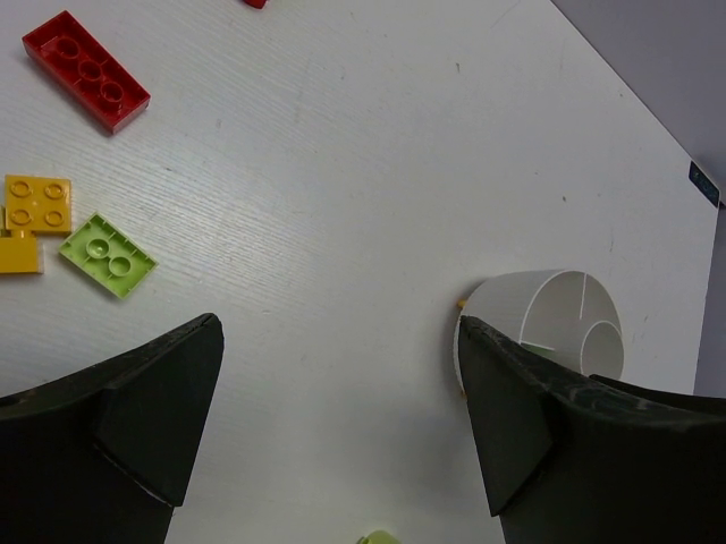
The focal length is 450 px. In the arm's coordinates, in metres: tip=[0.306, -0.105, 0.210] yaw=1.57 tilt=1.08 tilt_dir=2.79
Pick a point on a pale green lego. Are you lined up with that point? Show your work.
Pale green lego: pixel (96, 248)
Spot straight below the gripper: (197, 320)
Error right in the image ~ -0.065 m
Error up in the image ~ 0.044 m
Image right, in the arm's axes = (cos(yaw), sin(yaw)) = (cos(1.57), sin(1.57)) = (0.001, 1.000)
Image up, in the arm's axes = (-sin(yaw), cos(yaw)) = (-1.000, 0.001)
Move = error right * image right + error up * image up = -0.065 * (0.001, 1.000) + 0.044 * (-1.000, 0.001) = (-0.044, -0.065) m
New position = tip + move = (0.306, -0.105) + (-0.044, -0.065) = (0.262, -0.170) m
Length of the move = sqrt((-0.044)**2 + (-0.065)**2) = 0.078 m
Lined up (within 0.02 m)? 0.078 >= 0.02, so no
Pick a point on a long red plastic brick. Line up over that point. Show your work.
Long red plastic brick: pixel (61, 45)
Spot straight below the gripper: (197, 320)
Error right in the image ~ -0.090 m
Error up in the image ~ 0.165 m
Image right, in the arm's axes = (cos(yaw), sin(yaw)) = (cos(1.57), sin(1.57)) = (0.001, 1.000)
Image up, in the arm's axes = (-sin(yaw), cos(yaw)) = (-1.000, 0.001)
Move = error right * image right + error up * image up = -0.090 * (0.001, 1.000) + 0.165 * (-1.000, 0.001) = (-0.165, -0.090) m
New position = tip + move = (0.306, -0.105) + (-0.165, -0.090) = (0.141, -0.195) m
Length of the move = sqrt((-0.165)**2 + (-0.090)**2) = 0.188 m
Lined up to begin with (within 0.02 m)? 0.188 >= 0.02, so no
